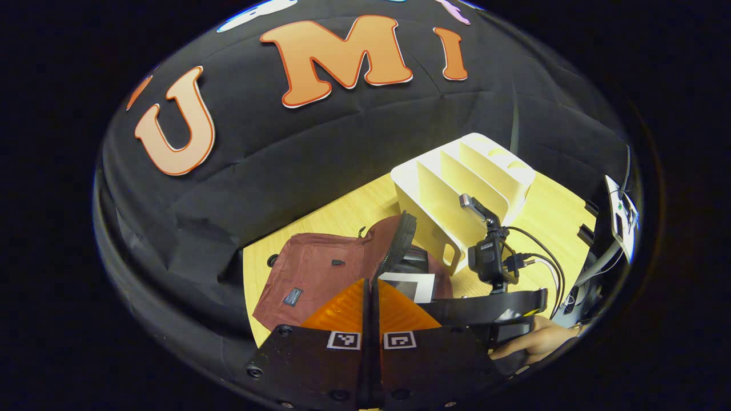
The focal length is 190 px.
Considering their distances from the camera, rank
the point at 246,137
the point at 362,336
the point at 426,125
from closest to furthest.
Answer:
1. the point at 362,336
2. the point at 246,137
3. the point at 426,125

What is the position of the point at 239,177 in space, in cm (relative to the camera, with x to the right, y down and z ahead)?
(-34.1, -9.9, 40.5)

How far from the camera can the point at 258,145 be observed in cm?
37.3

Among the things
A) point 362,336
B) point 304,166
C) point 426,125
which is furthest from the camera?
point 426,125

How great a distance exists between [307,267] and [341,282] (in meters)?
0.089

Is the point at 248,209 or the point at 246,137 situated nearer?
the point at 246,137

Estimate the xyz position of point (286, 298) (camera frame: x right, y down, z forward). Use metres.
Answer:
(-0.167, 0.215, 0.323)

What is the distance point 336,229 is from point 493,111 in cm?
100.8

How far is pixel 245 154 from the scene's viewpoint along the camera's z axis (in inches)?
14.62

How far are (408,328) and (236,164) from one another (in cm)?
50.7

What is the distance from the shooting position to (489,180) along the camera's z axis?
16.00 inches

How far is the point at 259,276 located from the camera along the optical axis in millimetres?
498

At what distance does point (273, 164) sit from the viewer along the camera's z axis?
0.432 meters

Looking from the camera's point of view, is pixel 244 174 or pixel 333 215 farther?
pixel 333 215

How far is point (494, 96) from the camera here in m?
0.559

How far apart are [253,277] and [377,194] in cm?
54.8

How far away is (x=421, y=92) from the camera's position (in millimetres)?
449

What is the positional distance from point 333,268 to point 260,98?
0.472 m

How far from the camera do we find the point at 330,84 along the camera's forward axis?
1.108 ft

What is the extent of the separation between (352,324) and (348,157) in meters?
0.520

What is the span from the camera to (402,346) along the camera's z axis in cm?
5.4

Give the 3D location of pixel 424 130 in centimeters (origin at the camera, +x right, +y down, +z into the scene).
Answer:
(21.7, -32.6, 57.8)

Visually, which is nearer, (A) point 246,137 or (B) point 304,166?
(A) point 246,137
